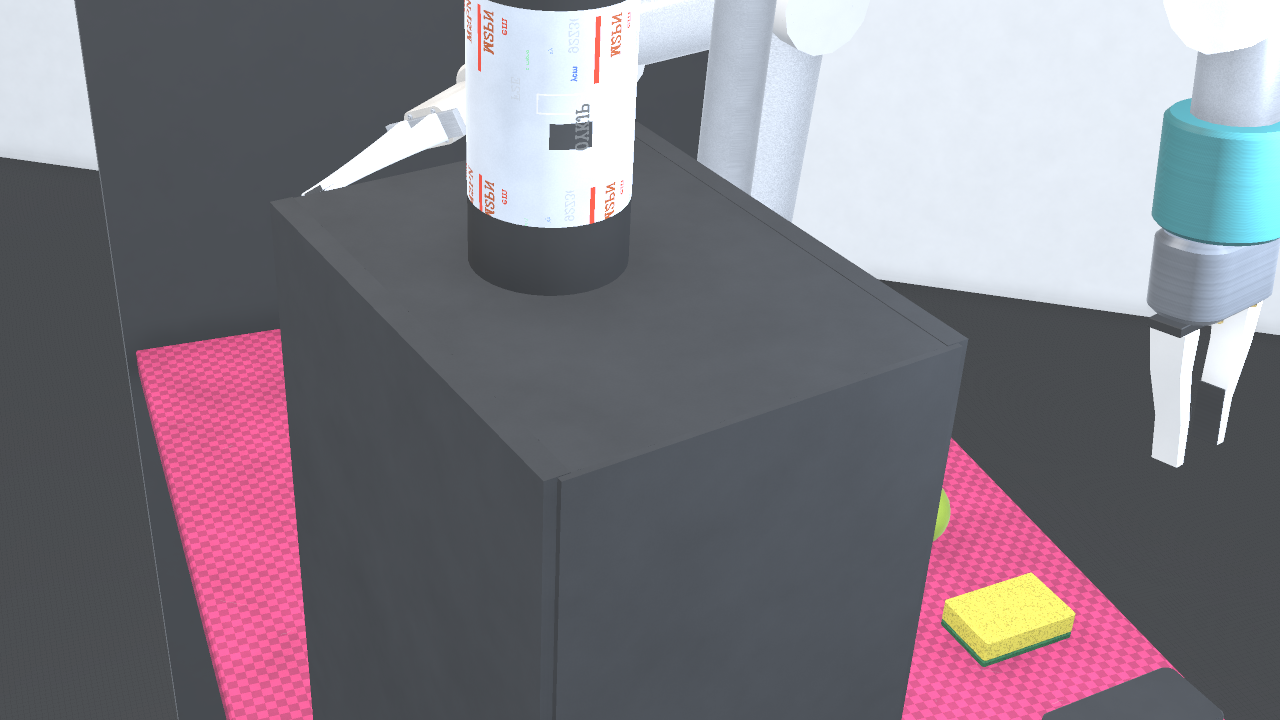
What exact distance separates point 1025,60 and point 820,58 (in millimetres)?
2229

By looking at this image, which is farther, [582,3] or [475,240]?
[475,240]

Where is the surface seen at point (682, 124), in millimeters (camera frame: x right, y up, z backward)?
(48, 265, -1818)

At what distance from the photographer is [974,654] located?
134.9 centimetres

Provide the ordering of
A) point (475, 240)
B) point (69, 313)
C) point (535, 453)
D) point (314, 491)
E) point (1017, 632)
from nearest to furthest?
1. point (535, 453)
2. point (475, 240)
3. point (314, 491)
4. point (1017, 632)
5. point (69, 313)

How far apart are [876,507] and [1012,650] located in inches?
22.10

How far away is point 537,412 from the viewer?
0.754 m

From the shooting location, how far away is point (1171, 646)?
2.806 metres

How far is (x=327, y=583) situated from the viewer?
1.023 metres

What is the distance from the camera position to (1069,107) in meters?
3.586

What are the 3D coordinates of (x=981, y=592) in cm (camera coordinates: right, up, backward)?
(29.2, -19.9, -138.3)

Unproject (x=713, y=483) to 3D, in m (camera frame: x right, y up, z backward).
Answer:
(0.035, -0.058, -0.765)

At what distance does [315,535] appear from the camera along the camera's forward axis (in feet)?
3.340

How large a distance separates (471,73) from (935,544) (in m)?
0.824

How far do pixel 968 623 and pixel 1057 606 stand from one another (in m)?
0.084

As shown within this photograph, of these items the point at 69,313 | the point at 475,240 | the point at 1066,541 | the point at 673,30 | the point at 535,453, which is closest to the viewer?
the point at 535,453

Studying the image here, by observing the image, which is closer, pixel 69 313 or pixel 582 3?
pixel 582 3

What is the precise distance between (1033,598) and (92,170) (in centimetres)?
341.6

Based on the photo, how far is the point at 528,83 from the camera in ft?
2.582

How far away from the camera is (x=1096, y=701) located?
130.3cm

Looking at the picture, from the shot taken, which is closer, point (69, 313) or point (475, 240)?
point (475, 240)

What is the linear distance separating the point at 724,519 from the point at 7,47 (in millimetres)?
3792

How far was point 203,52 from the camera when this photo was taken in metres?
1.572
